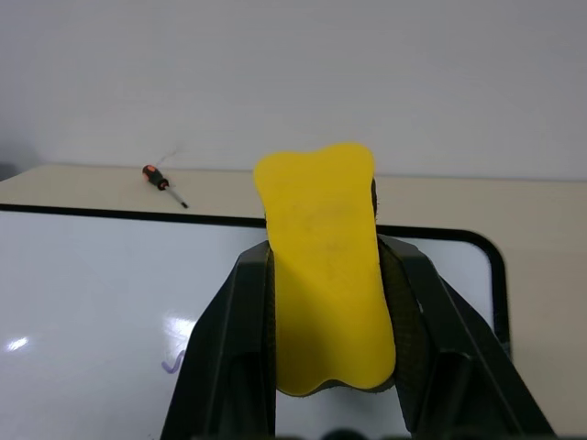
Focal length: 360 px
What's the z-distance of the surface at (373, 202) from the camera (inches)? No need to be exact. ~4 in
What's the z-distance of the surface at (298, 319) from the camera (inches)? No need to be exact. ~3 in
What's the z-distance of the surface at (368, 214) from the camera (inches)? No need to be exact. ~4 in
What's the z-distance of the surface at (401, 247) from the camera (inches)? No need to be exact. ~3 in
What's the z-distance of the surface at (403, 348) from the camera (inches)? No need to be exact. ~3 in
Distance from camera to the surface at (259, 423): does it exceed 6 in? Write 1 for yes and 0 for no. 0
